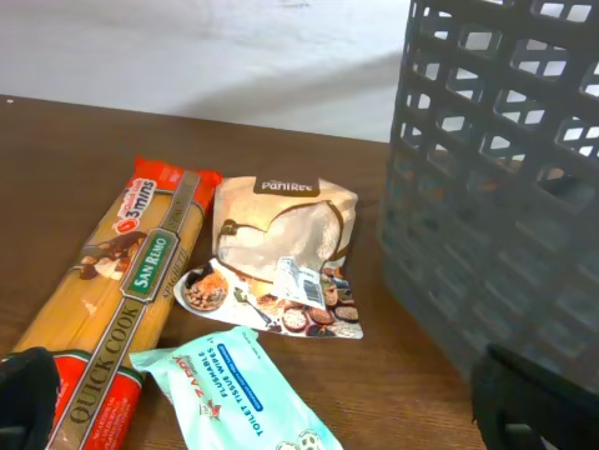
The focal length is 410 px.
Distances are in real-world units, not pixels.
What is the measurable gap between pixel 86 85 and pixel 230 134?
236mm

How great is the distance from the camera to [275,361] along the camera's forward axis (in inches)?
11.22

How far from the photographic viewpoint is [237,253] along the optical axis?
34.5 cm

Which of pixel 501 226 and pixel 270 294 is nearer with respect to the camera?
pixel 501 226

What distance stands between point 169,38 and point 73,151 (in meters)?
0.205

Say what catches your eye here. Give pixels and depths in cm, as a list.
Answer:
- teal wipes packet (245, 394): 22.9 cm

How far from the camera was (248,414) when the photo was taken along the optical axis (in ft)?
0.718

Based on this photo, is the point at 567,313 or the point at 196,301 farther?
the point at 196,301

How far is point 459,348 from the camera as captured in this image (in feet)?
0.929

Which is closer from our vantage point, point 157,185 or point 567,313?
point 567,313

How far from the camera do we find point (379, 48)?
546mm

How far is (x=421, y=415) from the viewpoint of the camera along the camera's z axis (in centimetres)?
26.8

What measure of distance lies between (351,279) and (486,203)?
0.529 ft

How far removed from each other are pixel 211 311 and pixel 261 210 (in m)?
0.129

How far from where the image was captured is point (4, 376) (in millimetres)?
69

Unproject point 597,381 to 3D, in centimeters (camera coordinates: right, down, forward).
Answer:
(13.4, 7.1, 19.0)

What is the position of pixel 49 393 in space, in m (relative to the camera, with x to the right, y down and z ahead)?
(-0.054, 0.036, 0.084)

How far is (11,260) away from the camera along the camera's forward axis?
12.88 inches
